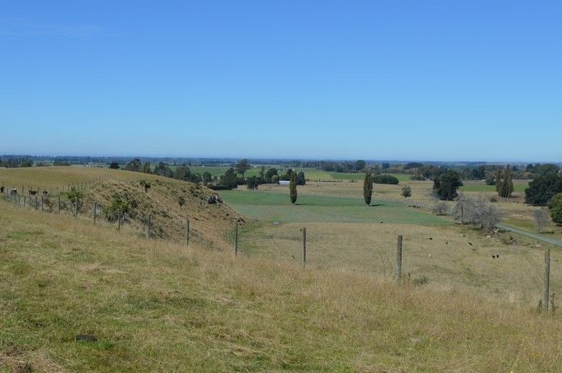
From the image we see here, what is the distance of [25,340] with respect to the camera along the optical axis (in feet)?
32.3

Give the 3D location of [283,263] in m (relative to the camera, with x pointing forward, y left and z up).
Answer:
(22.47, -0.04, -2.71)

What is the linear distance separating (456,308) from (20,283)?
10164mm

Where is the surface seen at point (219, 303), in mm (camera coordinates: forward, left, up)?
(14131, 1389, -2607)

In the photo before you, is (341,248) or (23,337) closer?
(23,337)

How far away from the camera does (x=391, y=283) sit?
18.3 meters

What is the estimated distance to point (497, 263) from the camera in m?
65.5

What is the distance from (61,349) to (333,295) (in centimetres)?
772

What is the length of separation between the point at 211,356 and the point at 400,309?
6405 mm

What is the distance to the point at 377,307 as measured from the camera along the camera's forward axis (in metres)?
15.0

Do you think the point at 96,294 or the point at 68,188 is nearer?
the point at 96,294

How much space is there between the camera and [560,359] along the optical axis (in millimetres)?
11550

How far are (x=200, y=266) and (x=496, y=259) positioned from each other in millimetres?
54162

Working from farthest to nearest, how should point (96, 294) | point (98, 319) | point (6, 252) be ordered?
point (6, 252), point (96, 294), point (98, 319)

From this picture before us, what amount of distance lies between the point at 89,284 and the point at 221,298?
318 centimetres

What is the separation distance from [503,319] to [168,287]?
303 inches

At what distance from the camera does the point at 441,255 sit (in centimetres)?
6840

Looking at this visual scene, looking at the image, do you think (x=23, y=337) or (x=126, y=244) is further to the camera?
(x=126, y=244)

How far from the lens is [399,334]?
12.7m

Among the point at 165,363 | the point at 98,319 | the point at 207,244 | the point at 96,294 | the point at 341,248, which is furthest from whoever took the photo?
the point at 341,248

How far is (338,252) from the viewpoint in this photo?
2454 inches

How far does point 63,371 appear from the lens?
8591 millimetres

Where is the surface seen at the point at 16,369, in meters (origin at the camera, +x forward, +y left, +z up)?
(8.46, 3.61, -2.50)
